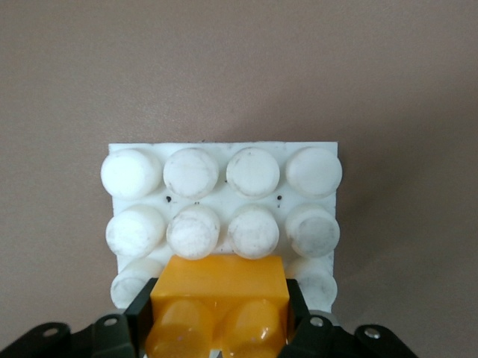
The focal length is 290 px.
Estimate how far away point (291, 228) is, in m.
0.153
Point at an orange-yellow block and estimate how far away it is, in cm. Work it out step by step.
Location: (222, 302)
Endpoints: (152, 306), (287, 306)
Apparent span = 287 − 152 = 135 px
Real span ≈ 5.9 cm
Depth = focal length × real span / apparent span = 290 × 5.9 / 135 = 12.7 cm
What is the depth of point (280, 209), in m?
0.156
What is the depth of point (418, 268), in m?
0.174
